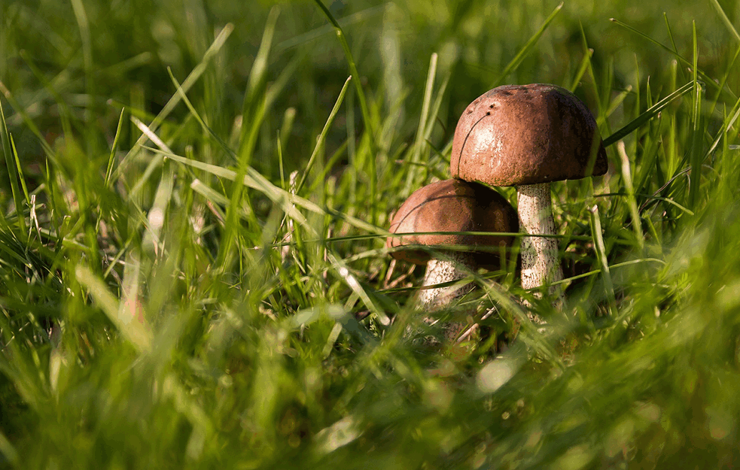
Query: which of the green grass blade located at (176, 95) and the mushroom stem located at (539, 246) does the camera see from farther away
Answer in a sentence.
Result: The green grass blade, it's more distant.
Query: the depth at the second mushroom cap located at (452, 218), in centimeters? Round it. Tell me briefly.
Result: About 34 cm from the camera.
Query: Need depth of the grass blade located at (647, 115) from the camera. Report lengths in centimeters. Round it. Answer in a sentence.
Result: The depth is 33 cm.
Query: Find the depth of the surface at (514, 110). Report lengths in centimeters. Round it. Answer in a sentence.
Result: That's 31 cm.
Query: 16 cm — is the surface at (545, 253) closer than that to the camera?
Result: No.
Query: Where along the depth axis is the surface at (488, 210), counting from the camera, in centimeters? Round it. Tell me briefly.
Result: About 34 cm from the camera.
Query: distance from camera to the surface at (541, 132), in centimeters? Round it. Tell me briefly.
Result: Approximately 31 cm.
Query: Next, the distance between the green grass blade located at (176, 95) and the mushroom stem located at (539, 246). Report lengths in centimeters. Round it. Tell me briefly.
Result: About 21 cm, straight-line.
